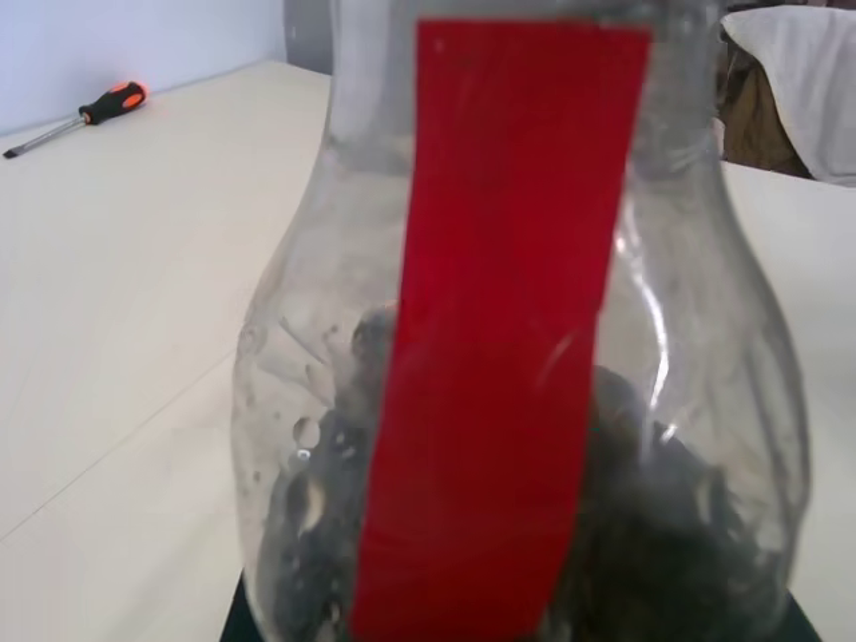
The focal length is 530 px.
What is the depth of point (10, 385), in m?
0.28
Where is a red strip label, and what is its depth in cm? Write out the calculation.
Position in the image: (508, 336)
Opposite edges: (396, 322), (594, 344)
Span in the image = √((594 − 396)² + (344 − 322)²) = 199 px
Real span ≈ 2.6 cm
Distance from the camera = focal length × real span ÷ span in the image = 530 × 2.6 ÷ 199 = 6.9 cm
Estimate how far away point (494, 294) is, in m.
0.07
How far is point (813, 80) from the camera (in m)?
0.90
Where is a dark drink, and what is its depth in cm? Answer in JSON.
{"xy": [657, 537], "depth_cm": 6.2}
